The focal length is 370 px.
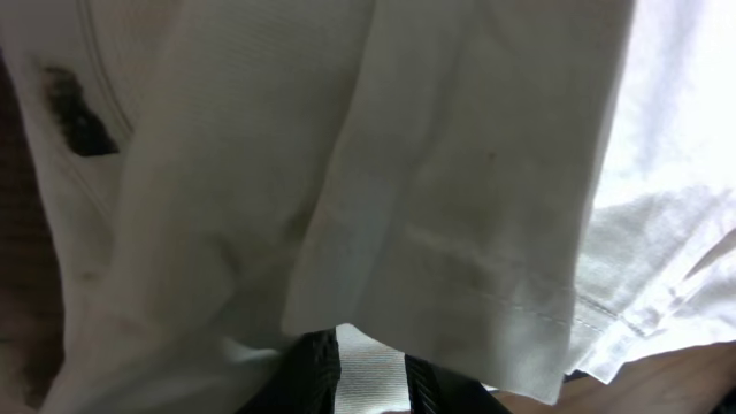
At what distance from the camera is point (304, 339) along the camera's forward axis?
0.261 feet

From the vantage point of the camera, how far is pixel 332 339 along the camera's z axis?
0.096 metres

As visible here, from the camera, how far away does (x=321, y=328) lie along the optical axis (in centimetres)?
8.9

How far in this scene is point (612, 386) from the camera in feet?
0.747

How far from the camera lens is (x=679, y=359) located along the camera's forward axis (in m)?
0.262

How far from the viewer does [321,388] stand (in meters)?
0.077

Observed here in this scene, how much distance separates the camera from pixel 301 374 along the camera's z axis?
0.214ft

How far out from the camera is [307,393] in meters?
0.064

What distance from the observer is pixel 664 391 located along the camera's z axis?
291 mm
